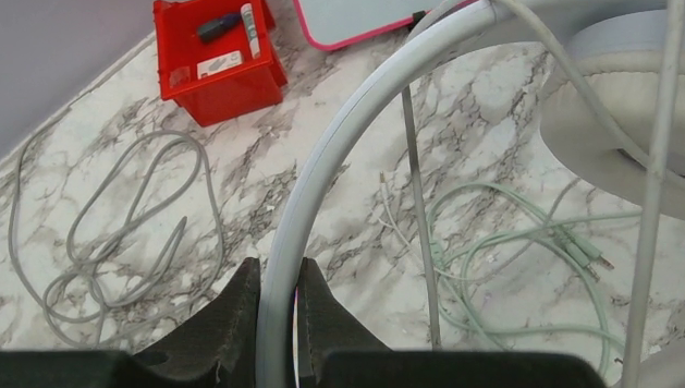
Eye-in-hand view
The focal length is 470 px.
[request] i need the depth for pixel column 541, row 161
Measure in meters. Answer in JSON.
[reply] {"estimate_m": 0.451}
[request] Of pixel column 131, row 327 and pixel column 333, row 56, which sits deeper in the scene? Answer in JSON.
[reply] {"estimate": "pixel column 333, row 56"}
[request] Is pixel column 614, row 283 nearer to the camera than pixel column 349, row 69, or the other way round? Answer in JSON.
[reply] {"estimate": "pixel column 614, row 283"}
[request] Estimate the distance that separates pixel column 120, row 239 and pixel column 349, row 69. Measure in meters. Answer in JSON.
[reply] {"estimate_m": 0.316}
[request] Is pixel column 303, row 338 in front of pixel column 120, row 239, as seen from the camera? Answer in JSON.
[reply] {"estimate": true}
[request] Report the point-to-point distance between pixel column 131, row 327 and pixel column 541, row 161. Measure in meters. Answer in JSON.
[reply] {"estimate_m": 0.430}
